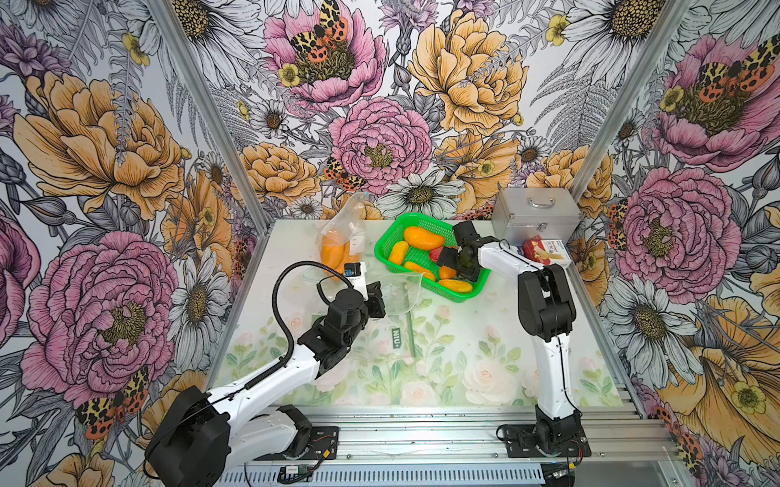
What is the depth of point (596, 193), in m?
1.045
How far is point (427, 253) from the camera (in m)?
1.134
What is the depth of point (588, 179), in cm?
108.1
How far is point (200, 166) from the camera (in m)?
0.883
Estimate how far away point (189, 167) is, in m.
0.839
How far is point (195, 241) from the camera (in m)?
0.858
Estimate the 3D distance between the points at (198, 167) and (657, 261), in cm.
127.2
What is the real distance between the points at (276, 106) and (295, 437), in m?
0.874
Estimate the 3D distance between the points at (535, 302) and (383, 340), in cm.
48.5
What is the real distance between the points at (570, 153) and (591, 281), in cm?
44.8
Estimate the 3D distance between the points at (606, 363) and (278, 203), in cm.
122.8
